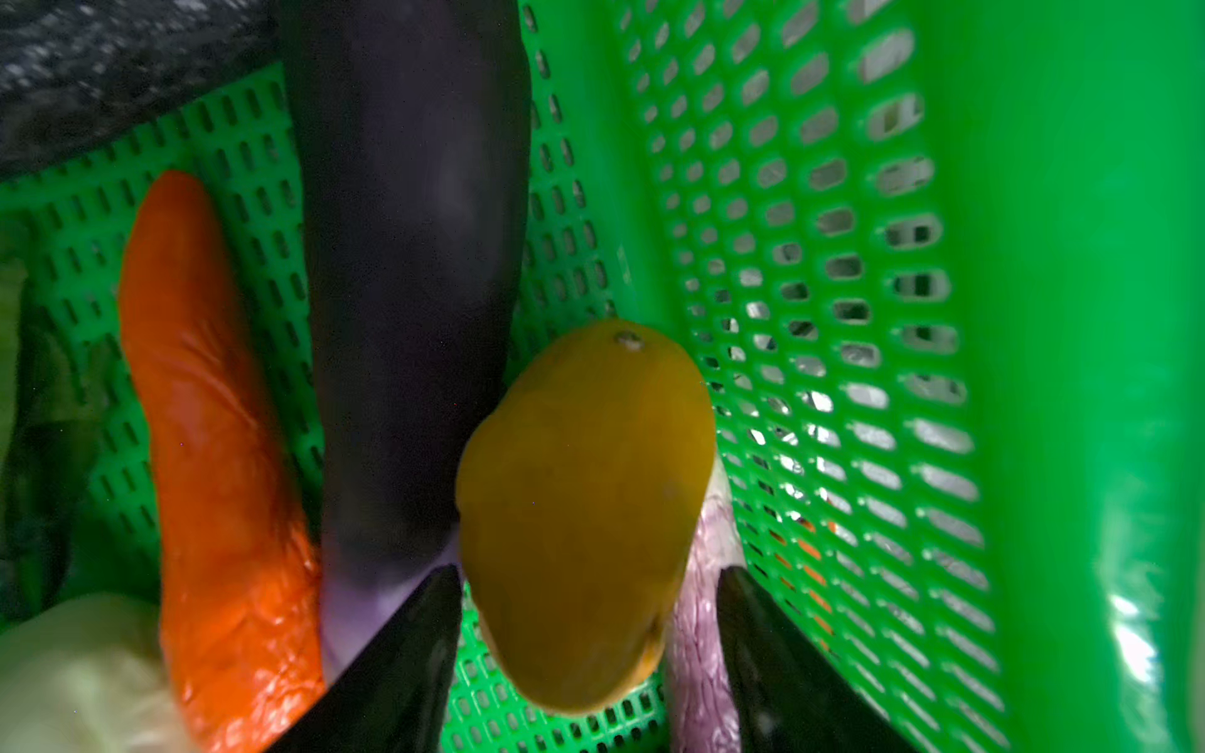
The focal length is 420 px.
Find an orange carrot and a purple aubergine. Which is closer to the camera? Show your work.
Orange carrot: at (240, 558), depth ≈ 10.0 cm
Purple aubergine: at (408, 82), depth ≈ 7.8 cm
Depths: 7.8 < 10.0
Closer to the camera: purple aubergine
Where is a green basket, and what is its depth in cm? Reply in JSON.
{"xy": [889, 197], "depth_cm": 6.0}
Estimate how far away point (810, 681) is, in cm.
6.2
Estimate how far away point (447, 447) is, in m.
0.092
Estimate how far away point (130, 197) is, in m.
0.114
